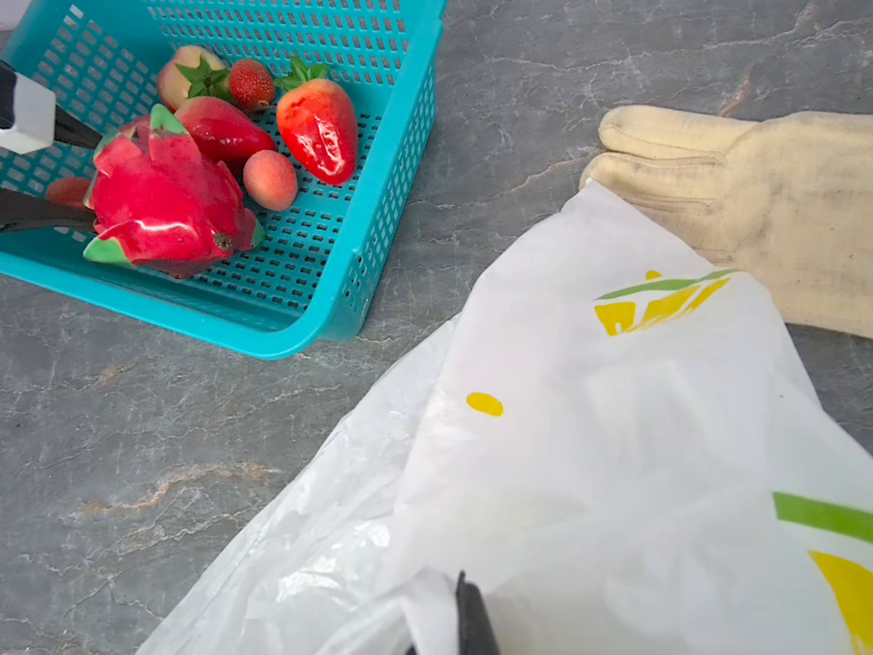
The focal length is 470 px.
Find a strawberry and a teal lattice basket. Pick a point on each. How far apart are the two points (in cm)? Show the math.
Strawberry: pixel (314, 111), depth: about 35.1 cm
Teal lattice basket: pixel (342, 5), depth: about 33.8 cm
Gap in the image plane: about 7.0 cm
Depth gap = 35.1 - 33.8 = 1.3 cm
Total distance = sqrt(gap in the image plane^2 + depth gap^2) = sqrt(7.0^2 + 1.3^2) = 7.1 cm
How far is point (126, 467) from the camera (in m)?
0.362
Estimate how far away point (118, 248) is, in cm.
32.7
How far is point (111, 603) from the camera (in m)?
0.336
